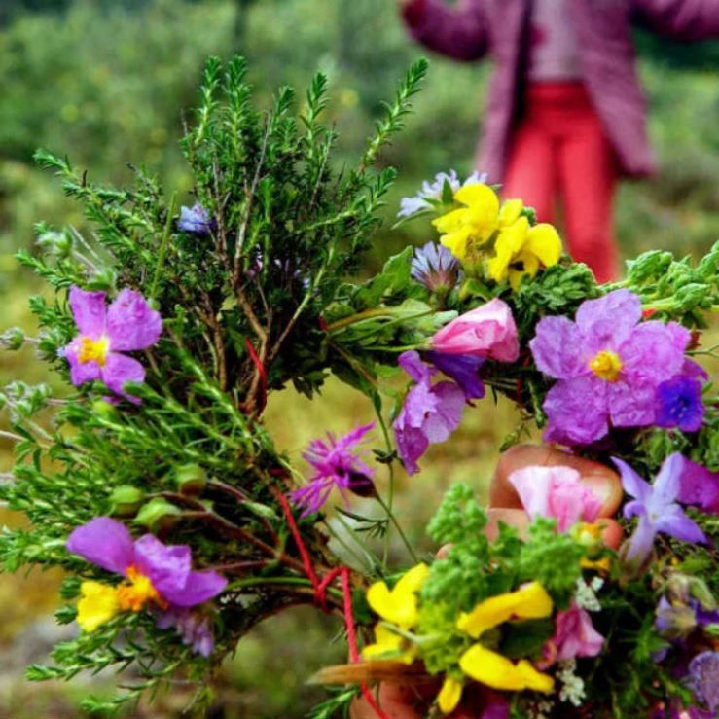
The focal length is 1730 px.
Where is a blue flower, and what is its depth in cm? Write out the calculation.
Pixel: (656, 509)
Edge pixels: (640, 565), (667, 457)
Size in the image = sqrt((667 - 640)^2 + (565 - 457)^2) = 111 px
Real size ≈ 3.2 cm
Depth = focal length * real size / size in the image = 1730 * 3.2 / 111 = 49.9 cm
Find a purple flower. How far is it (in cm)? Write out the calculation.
Pixel: (604, 366)
Edge pixels: (546, 434), (655, 321)
Size in the image = sqrt((655 - 546)^2 + (434 - 321)^2) = 157 px
Real size ≈ 4.9 cm
Depth = focal length * real size / size in the image = 1730 * 4.9 / 157 = 54.0 cm
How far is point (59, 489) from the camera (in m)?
0.52
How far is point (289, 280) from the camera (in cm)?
55.2
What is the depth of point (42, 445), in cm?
52.6
